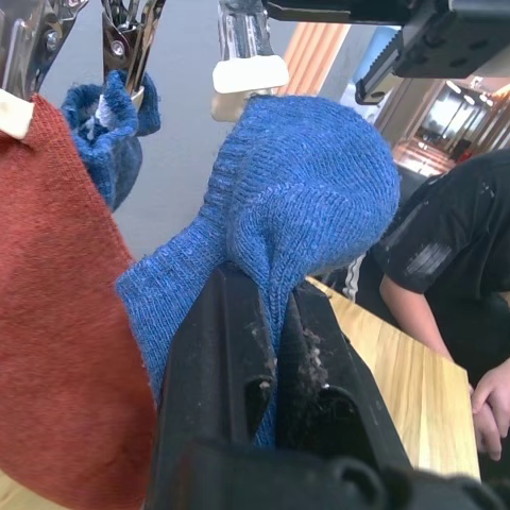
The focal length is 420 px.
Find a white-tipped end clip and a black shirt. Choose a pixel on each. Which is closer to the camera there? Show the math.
White-tipped end clip: at (248, 73), depth: about 11.9 cm
Black shirt: at (473, 243), depth: about 84.6 cm
Compare the depths: 11.9 < 84.6
Closer: white-tipped end clip
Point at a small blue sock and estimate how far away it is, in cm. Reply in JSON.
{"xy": [115, 132], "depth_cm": 12.1}
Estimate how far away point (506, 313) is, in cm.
87.4
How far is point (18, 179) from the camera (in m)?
0.12
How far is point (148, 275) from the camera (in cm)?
10.0
